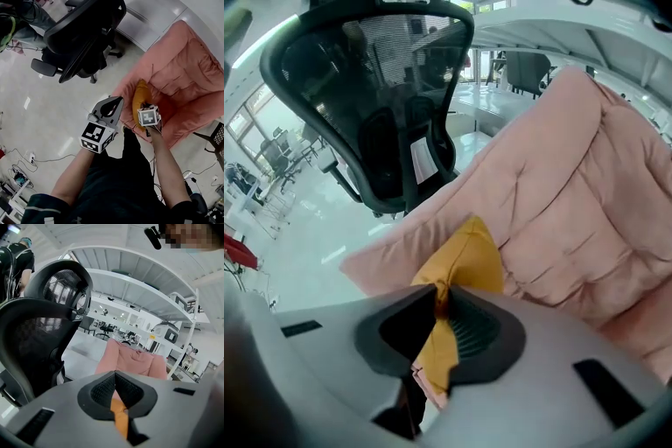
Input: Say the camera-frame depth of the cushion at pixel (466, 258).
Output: 13 cm from the camera.
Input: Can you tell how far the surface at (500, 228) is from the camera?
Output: Close to 27 cm.
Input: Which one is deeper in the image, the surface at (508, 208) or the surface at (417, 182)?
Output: The surface at (417, 182) is further away.
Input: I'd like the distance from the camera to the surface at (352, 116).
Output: Approximately 21 cm.
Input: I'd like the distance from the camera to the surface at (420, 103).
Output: Approximately 31 cm.
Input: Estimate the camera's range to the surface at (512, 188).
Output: I'd estimate 24 cm.
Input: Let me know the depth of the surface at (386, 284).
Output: Maybe 24 cm.
